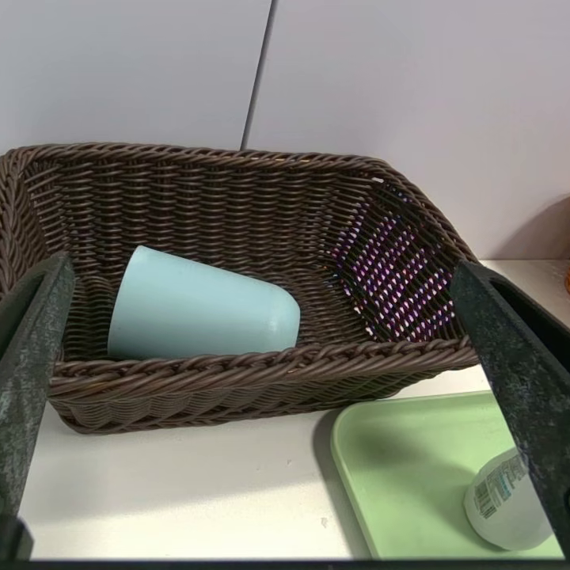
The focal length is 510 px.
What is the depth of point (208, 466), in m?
0.302
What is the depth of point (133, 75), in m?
0.325
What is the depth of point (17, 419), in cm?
8.6
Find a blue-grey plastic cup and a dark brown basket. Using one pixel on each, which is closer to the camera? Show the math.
Blue-grey plastic cup: pixel (195, 309), depth ≈ 28.4 cm
Dark brown basket: pixel (315, 222), depth ≈ 42.4 cm
Comparison: 28.4 < 42.4
Answer: blue-grey plastic cup
